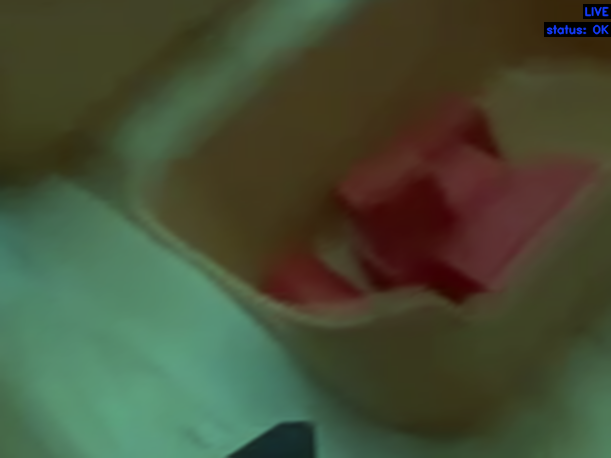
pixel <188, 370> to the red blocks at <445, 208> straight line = 0.130 m.
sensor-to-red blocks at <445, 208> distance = 0.317 m.
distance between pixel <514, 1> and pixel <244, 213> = 0.162 m.
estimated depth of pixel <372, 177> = 0.335 m.
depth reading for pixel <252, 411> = 0.342 m.
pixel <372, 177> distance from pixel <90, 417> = 0.155 m.
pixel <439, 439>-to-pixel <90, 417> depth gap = 0.086 m.
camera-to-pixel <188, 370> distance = 0.375 m.
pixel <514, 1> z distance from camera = 0.412 m.
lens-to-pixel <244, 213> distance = 0.362 m.
